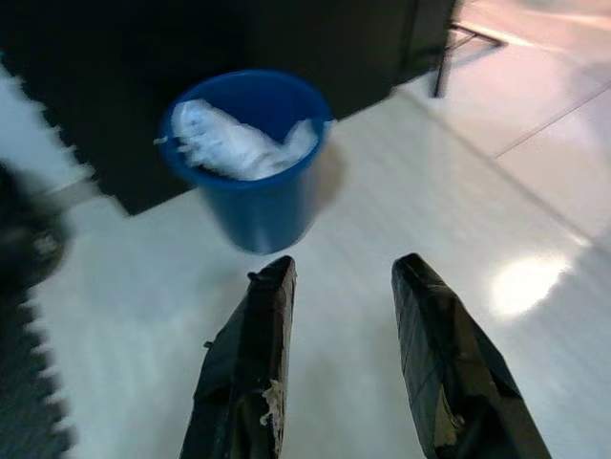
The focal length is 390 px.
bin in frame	1
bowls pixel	not in frame
